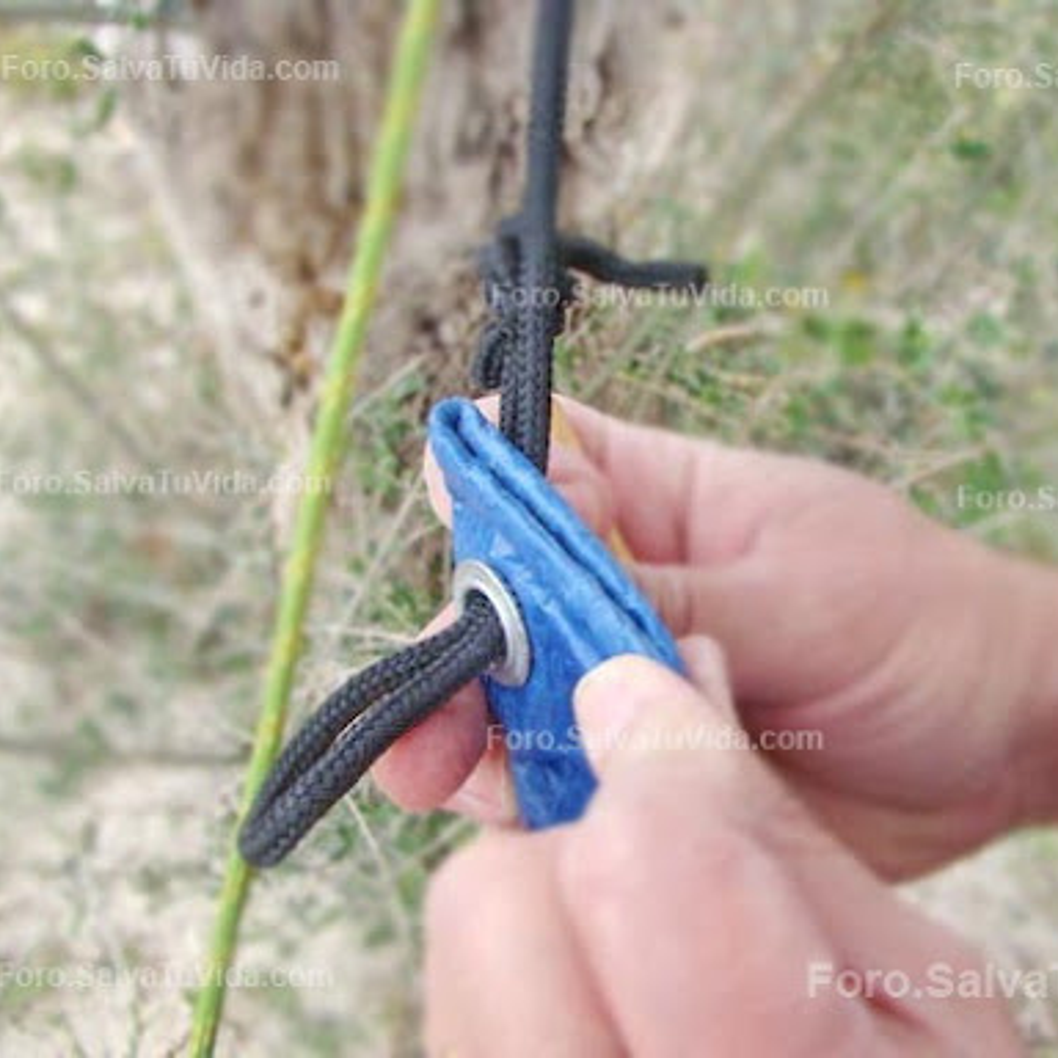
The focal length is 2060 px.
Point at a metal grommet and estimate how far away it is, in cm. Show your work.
Position in the image: (505, 618)
Edges: (467, 560), (527, 679)
Apparent size = √((527 - 467)² + (679 - 560)²) = 133 px
Real size ≈ 2.1 cm
Distance from the camera = focal length · real size / apparent size = 2060 · 2.1 / 133 = 32.5 cm
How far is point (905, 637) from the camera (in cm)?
43.6
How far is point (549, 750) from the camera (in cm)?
32.7
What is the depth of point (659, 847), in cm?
26.2
